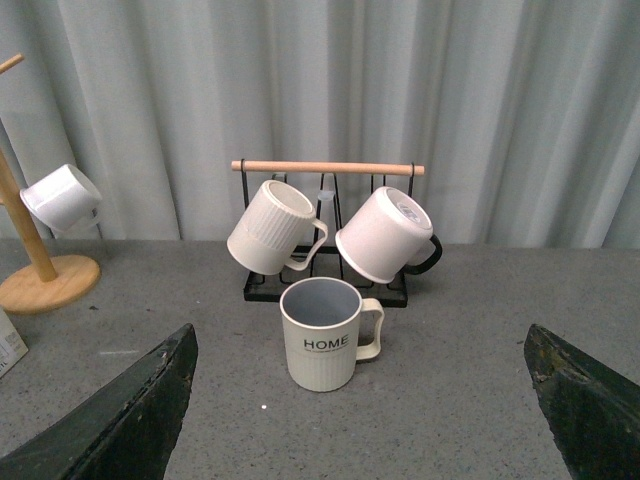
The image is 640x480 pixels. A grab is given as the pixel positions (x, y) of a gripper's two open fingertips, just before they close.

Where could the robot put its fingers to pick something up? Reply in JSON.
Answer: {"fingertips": [[278, 321], [364, 322]]}

